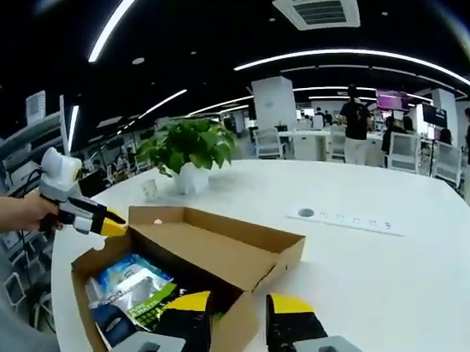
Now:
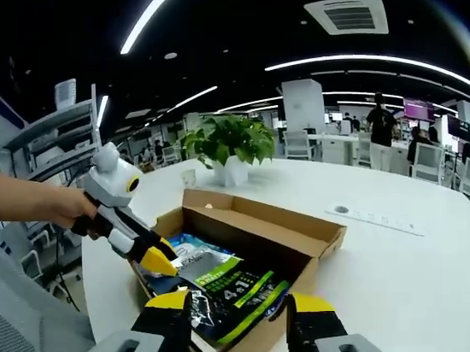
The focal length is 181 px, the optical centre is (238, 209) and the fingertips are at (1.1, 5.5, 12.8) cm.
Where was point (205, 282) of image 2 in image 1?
[137, 314]
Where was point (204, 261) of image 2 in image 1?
[142, 287]
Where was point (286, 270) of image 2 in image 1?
[222, 299]
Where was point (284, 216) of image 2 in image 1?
[237, 228]
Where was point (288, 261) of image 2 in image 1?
[222, 291]
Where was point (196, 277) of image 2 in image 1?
[130, 307]
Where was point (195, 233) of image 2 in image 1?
[142, 253]
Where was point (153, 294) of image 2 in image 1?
[95, 324]
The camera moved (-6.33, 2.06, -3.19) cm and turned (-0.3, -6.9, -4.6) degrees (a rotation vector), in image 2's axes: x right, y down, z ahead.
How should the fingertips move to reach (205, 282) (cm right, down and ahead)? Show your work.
In image 1: (137, 314)
Lens distortion: too large to triangulate
Depth ~ 20.2 cm
Right of the camera ~ -3.9 cm
Down from the camera ~ 8.8 cm
Offset = (right, down, depth) - fingertips = (-3.9, 8.8, 20.2) - (1.1, 5.5, 12.8) = (-5.0, 3.3, 7.4) cm
Would closing now pinch that exact spot? no
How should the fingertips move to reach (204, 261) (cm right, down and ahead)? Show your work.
In image 1: (142, 287)
Lens distortion: too large to triangulate
Depth ~ 24.9 cm
Right of the camera ~ -4.8 cm
Down from the camera ~ 7.4 cm
Offset = (right, down, depth) - fingertips = (-4.8, 7.4, 24.9) - (1.1, 5.5, 12.8) = (-5.9, 1.9, 12.1) cm
Would closing now pinch that exact spot? no
